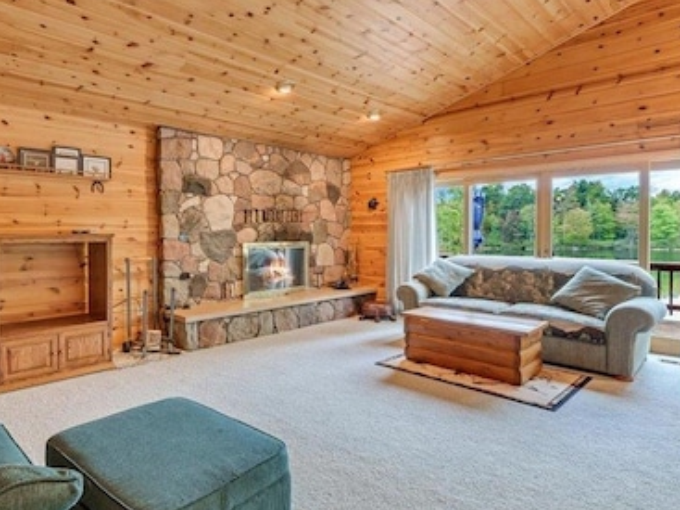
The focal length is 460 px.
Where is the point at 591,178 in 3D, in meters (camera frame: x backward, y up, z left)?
(-5.27, 0.82, -2.62)

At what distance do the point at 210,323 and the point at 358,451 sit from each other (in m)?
2.53

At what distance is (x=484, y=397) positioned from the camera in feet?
11.5

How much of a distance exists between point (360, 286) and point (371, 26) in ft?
12.3

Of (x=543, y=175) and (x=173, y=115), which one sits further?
(x=543, y=175)

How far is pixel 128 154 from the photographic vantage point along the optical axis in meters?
4.45

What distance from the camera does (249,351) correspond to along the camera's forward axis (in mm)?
4525

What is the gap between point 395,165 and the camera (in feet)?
21.2

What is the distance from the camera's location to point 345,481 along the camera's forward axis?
7.62ft

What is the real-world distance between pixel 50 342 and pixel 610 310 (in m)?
4.62

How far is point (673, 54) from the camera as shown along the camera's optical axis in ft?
15.2

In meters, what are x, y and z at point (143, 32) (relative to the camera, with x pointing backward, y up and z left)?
(-3.20, 1.64, 1.46)

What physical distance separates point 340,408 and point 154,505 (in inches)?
76.5

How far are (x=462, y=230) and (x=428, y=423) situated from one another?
11.8 ft

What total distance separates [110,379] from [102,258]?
1.08 m

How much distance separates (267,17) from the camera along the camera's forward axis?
3381 millimetres

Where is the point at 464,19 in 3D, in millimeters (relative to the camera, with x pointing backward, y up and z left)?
(-4107, 2051, -1041)

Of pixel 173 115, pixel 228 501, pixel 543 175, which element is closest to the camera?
pixel 228 501

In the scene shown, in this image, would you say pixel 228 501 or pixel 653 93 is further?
pixel 653 93

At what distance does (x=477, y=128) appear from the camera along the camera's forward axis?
574 cm

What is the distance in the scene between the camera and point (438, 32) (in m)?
4.20

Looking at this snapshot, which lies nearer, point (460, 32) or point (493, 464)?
point (493, 464)

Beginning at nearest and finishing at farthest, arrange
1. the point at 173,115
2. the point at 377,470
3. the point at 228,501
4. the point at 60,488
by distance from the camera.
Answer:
the point at 60,488 < the point at 228,501 < the point at 377,470 < the point at 173,115
